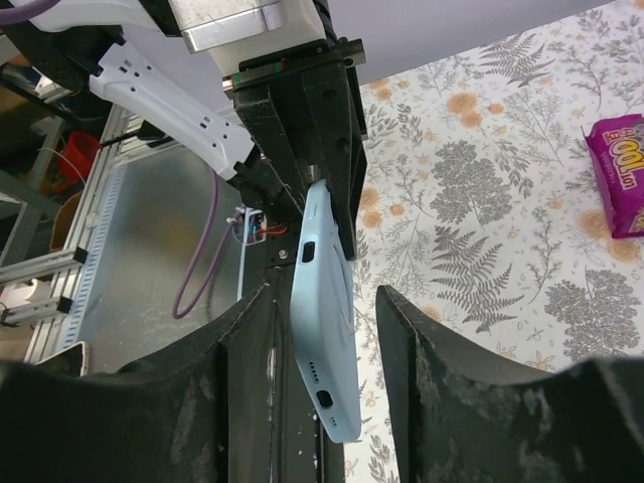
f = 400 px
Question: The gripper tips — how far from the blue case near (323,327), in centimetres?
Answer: Roughly 1.2 cm.

